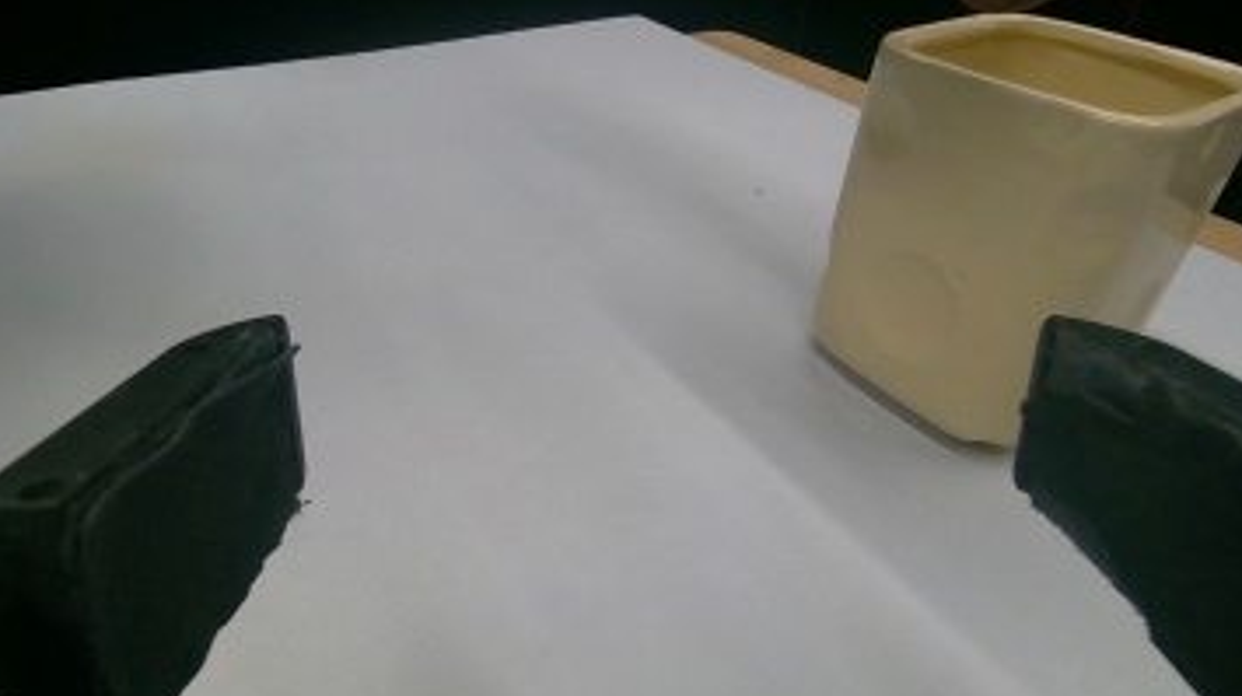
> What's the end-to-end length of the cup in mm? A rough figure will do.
133
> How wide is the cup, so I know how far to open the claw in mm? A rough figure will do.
93
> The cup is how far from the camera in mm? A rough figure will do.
185
